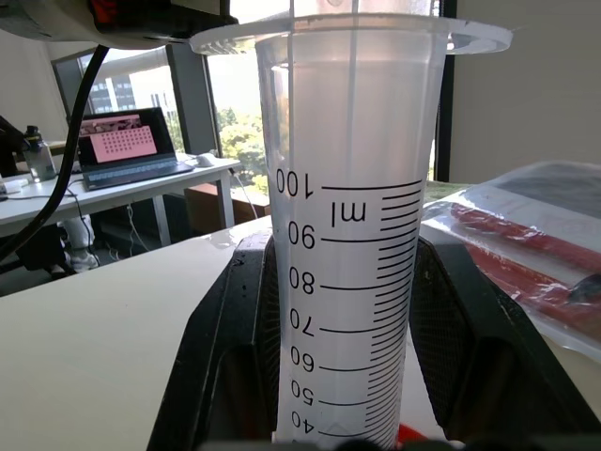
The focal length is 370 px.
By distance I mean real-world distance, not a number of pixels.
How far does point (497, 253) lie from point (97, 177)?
105.7 cm

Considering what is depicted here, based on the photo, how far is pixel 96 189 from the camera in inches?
39.20

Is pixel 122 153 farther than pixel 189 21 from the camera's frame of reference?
Yes

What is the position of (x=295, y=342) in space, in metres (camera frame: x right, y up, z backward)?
(0.000, -0.027, -0.086)

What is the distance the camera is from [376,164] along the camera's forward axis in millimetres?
66

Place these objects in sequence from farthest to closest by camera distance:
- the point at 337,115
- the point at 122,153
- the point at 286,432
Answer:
the point at 122,153
the point at 286,432
the point at 337,115

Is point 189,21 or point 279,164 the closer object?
point 279,164

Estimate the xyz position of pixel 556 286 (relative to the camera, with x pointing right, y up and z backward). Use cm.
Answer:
(19.7, -4.5, -27.8)

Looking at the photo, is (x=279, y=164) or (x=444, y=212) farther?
(x=444, y=212)

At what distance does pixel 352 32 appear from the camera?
6.0 cm

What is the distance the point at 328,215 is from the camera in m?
0.069

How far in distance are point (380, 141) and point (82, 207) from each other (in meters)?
1.008

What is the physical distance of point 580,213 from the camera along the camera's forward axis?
32.7 centimetres

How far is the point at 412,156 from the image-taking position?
0.068 m

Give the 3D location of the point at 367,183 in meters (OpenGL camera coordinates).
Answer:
(0.013, 0.008, -0.066)

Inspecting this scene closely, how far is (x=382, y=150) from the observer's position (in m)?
0.065

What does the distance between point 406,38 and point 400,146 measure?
0.018 metres

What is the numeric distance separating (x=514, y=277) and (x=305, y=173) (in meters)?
0.296

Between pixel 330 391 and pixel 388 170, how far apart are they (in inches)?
2.07

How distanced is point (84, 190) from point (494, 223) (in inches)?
39.47

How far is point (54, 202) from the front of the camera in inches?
7.92

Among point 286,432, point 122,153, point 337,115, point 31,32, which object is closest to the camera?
point 337,115

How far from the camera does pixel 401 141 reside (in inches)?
2.60
